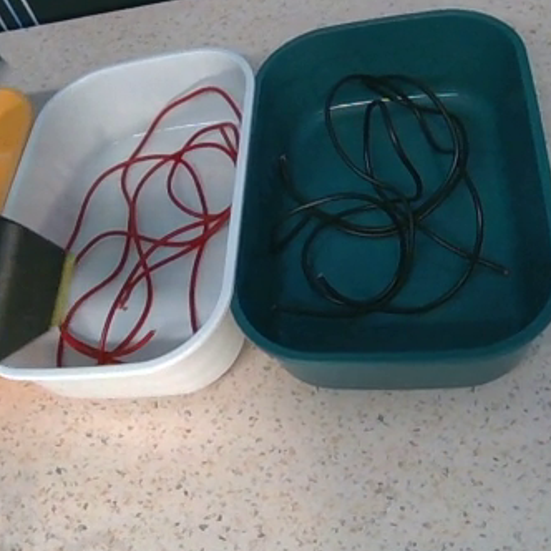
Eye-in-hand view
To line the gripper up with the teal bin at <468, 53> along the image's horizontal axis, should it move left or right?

Right.

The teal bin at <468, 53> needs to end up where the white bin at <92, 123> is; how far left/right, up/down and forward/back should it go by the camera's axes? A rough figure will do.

Left 26 cm; down 3 cm; forward 8 cm.

